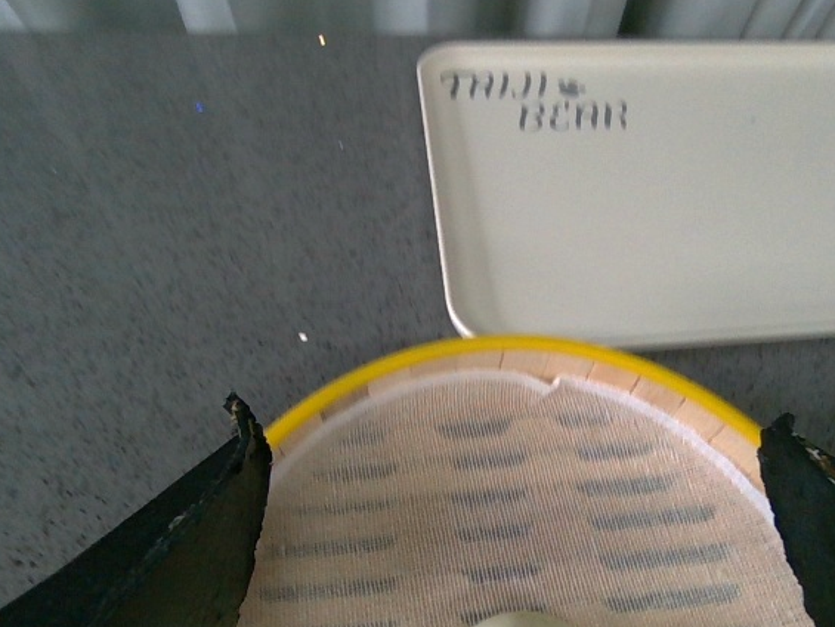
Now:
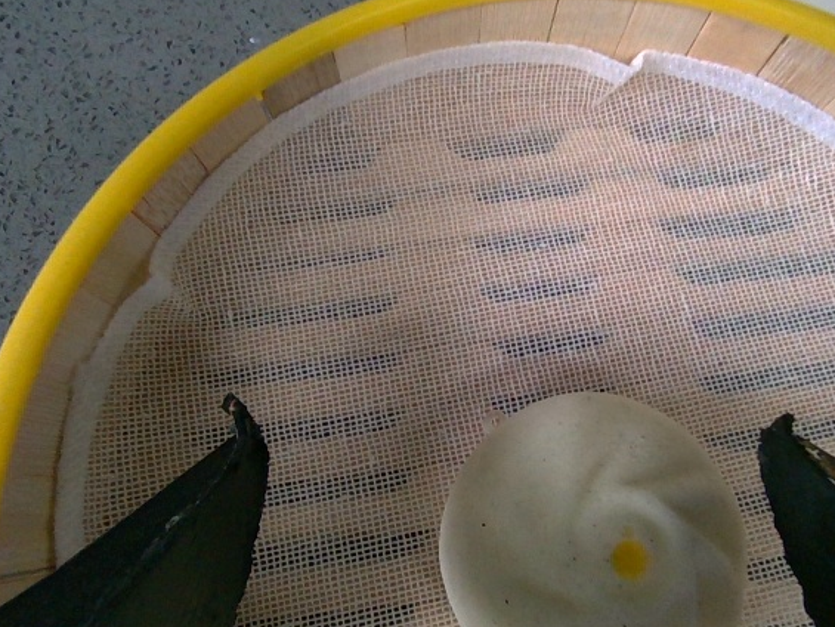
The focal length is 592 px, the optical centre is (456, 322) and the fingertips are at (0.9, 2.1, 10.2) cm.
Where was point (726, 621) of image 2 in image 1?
out of view
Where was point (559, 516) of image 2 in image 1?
out of view
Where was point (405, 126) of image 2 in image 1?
[408, 418]
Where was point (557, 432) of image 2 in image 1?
out of view
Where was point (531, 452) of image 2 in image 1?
out of view
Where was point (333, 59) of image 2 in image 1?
[366, 387]
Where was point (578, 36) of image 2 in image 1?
[518, 367]
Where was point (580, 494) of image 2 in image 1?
out of view
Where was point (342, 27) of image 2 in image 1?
[372, 370]
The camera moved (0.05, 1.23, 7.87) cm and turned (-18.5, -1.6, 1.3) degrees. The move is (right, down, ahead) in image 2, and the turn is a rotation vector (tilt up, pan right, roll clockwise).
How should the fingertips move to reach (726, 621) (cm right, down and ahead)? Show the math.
Match in image 1: out of view, so can't triangulate
Estimated depth ≈ 9.4 cm
Right of the camera = (x − centre x) × depth ÷ focal length = (726 − 456) × 9.4 ÷ 592 = 4.3 cm
Down from the camera = (y − centre y) × depth ÷ focal length = (621 − 322) × 9.4 ÷ 592 = 4.7 cm
Offset = (right, down, depth) − fingertips = (4.3, 4.7, 9.4) − (0.9, 2.1, 10.2) = (3.4, 2.6, -0.8) cm
Between the fingers? no
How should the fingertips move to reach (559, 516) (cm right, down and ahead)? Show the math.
Match in image 1: out of view, so can't triangulate
Estimated depth ≈ 9.5 cm
Right of the camera = (x − centre x) × depth ÷ focal length = (559 − 456) × 9.5 ÷ 592 = 1.7 cm
Down from the camera = (y − centre y) × depth ÷ focal length = (516 − 322) × 9.5 ÷ 592 = 3.1 cm
Offset = (right, down, depth) − fingertips = (1.7, 3.1, 9.5) − (0.9, 2.1, 10.2) = (0.8, 1.0, -0.7) cm
Between the fingers? yes
